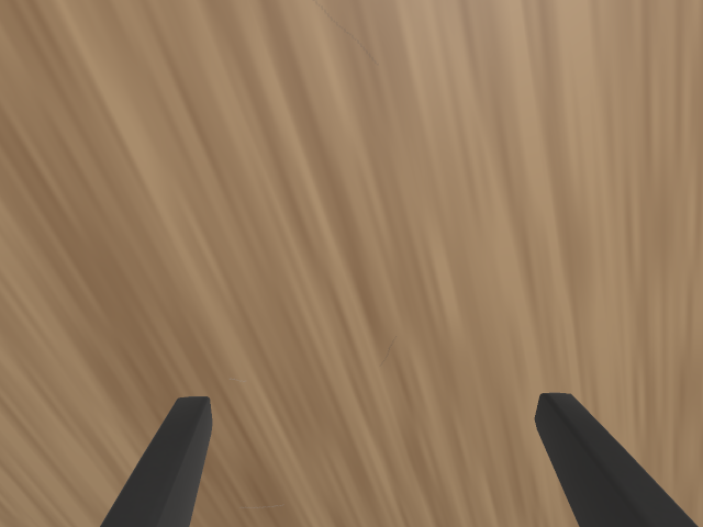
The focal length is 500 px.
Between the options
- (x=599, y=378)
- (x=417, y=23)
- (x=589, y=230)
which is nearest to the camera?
(x=417, y=23)

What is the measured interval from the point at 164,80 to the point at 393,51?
51 millimetres

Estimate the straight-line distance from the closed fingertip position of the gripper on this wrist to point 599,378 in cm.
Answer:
9.5

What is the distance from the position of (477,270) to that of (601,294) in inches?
1.49

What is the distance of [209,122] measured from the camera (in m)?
0.12

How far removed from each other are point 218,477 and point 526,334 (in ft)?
0.36

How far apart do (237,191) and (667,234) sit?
11.4cm

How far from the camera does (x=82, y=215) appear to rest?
0.12 meters

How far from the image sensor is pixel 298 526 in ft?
0.59

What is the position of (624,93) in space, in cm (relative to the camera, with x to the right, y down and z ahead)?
(6.4, -4.0, 11.8)

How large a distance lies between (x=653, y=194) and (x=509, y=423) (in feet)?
0.27

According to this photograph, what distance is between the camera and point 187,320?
0.458 feet

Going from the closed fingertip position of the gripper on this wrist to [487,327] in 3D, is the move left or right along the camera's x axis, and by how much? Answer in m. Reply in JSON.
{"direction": "right", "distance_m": 0.035}

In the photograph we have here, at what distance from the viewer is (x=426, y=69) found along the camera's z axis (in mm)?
113

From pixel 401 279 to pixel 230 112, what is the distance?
6.1cm

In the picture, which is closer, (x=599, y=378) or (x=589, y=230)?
(x=589, y=230)

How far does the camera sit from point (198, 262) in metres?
0.13

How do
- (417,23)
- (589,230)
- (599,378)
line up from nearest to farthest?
1. (417,23)
2. (589,230)
3. (599,378)

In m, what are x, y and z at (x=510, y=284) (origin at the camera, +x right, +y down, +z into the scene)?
(0.044, 0.006, 0.140)

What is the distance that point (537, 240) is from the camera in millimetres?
134

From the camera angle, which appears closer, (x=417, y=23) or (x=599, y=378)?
(x=417, y=23)

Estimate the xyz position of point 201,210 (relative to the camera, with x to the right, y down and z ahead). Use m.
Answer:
(-0.038, -0.013, 0.126)

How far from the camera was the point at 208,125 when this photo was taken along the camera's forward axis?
11.6 centimetres

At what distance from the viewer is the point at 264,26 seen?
0.353 ft

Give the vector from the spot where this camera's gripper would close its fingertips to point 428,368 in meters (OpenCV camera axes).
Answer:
(0.019, 0.004, 0.056)
